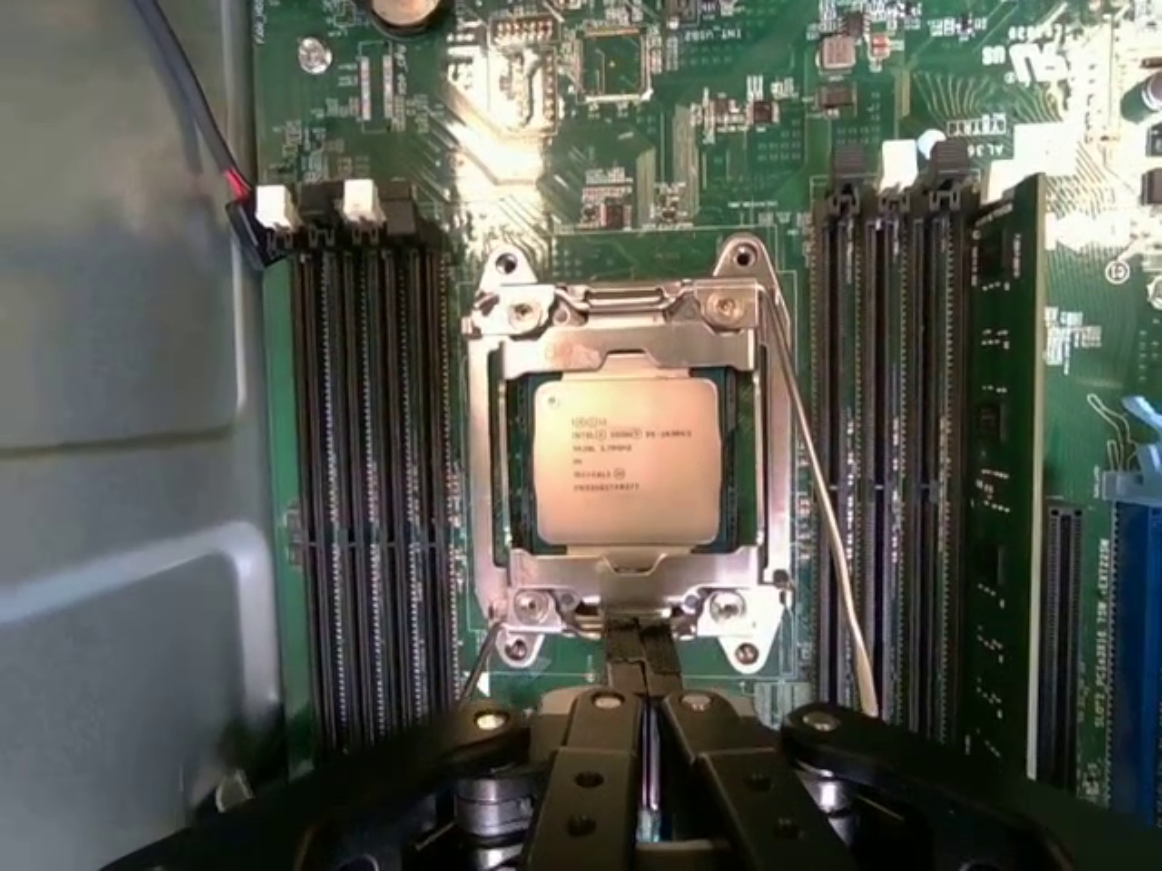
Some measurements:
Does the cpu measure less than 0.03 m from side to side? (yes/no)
No
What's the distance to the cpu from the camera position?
The cpu appears at a camera distance of 0.165 m.
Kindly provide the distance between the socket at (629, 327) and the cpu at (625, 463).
Measured point to point, the socket and the cpu are 0.031 m apart.
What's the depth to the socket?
The camera depth at the socket is 0.165 m.
